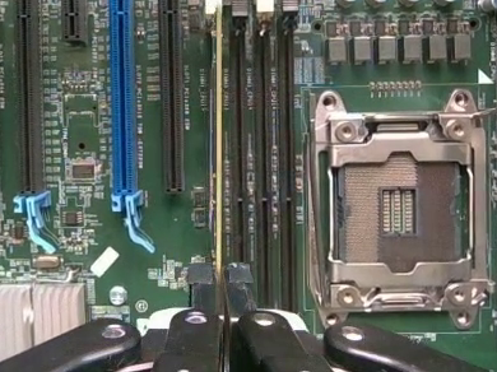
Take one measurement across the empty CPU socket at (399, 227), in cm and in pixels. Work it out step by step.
Real size: about 8.4 cm
Edge pixels: (398, 113), (400, 312)
Size in pixels = sqrt((400 - 398)^2 + (312 - 113)^2) = 199 px
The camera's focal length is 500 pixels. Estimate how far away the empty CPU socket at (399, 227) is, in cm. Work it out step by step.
Depth = focal length * real size / size in pixels = 500 * 8.4 / 199 = 21.1 cm
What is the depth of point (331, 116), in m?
0.213
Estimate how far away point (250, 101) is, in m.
0.215
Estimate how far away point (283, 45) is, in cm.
21.3
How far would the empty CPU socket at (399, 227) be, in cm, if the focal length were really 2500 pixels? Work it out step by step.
Depth = focal length * real size / size in pixels = 2500 * 8.4 / 199 = 105.5 cm
